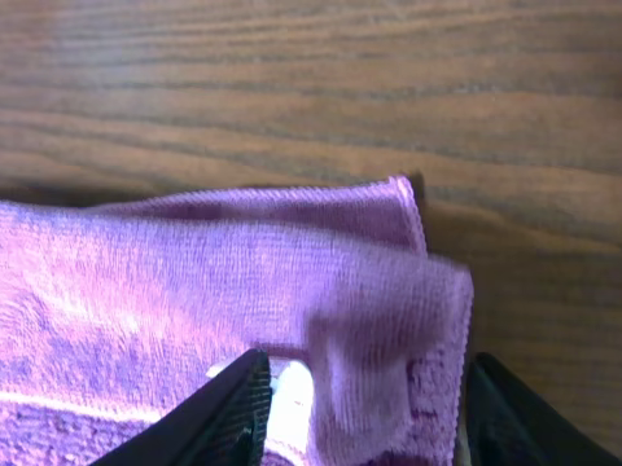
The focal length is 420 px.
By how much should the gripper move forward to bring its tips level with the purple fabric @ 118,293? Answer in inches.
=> 1.3
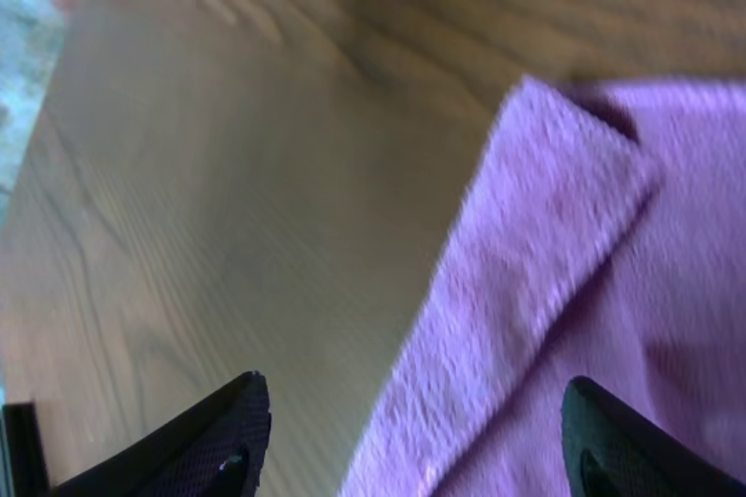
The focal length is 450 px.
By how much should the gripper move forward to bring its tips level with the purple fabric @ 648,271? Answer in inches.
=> 1.0
